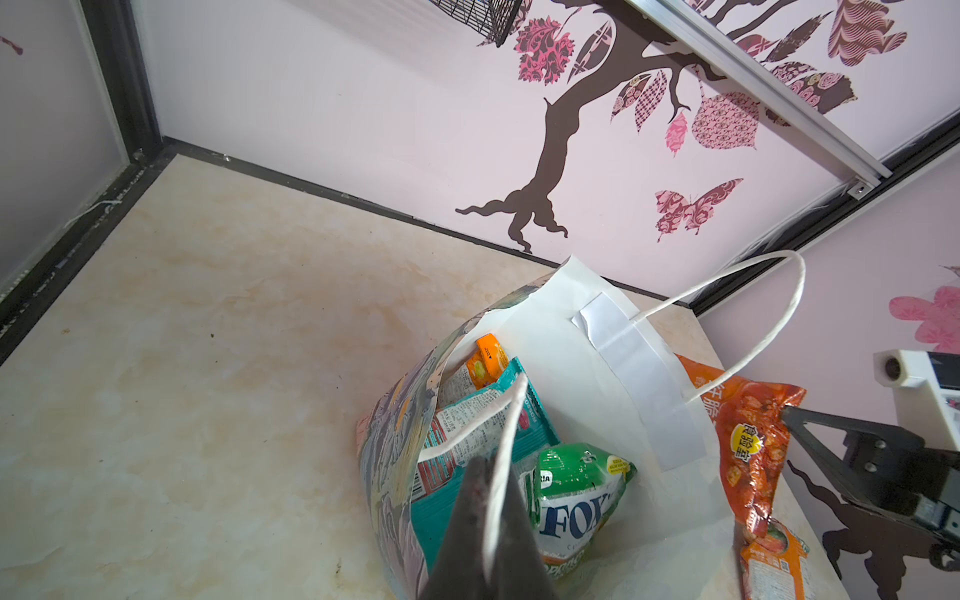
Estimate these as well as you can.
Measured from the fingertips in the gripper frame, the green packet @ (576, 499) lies 6.0 cm right, 12.4 cm down and 7.3 cm forward.
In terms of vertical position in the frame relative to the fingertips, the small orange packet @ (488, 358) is further up.
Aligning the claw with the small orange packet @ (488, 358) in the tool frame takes 0.6 cm right and 12.1 cm down.
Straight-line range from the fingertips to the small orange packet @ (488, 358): 23.9 cm.
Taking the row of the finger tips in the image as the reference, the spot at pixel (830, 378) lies above it.
